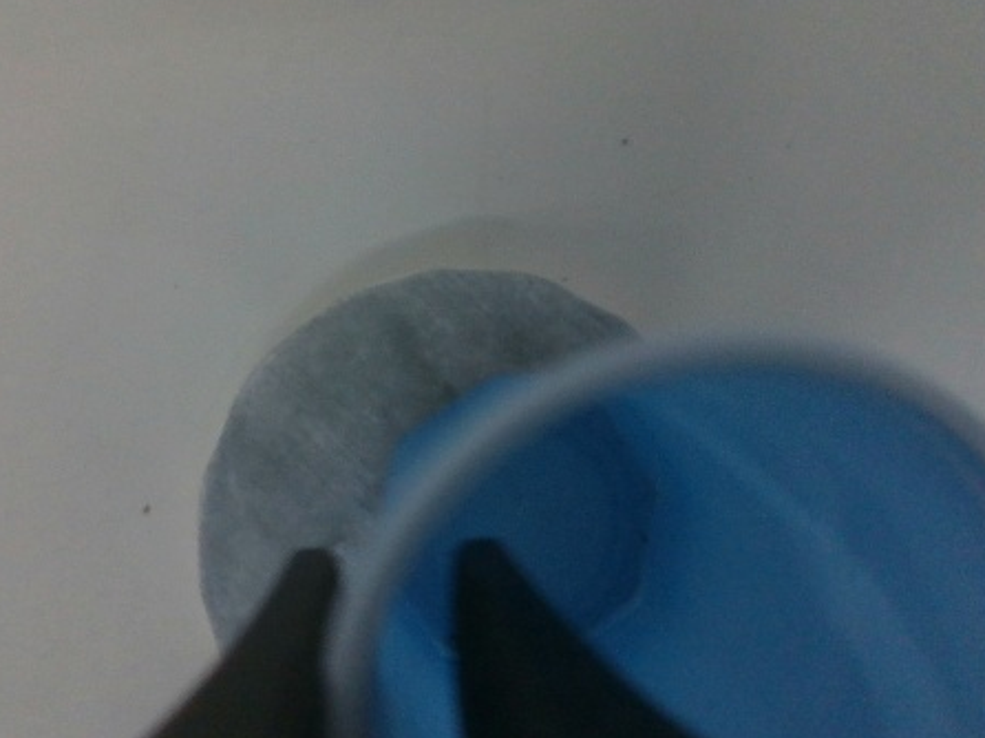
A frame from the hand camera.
How far left/right must the TCP travel to sit in line with the cup near (769,562)? Use meters. Number only. Count left as positive. -> -0.065
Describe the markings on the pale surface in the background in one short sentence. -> It has a few tiny dark specks scattered on it.
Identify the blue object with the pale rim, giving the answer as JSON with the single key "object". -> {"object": "cup"}
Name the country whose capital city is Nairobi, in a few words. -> Kenya
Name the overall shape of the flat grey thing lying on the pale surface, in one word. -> Circle
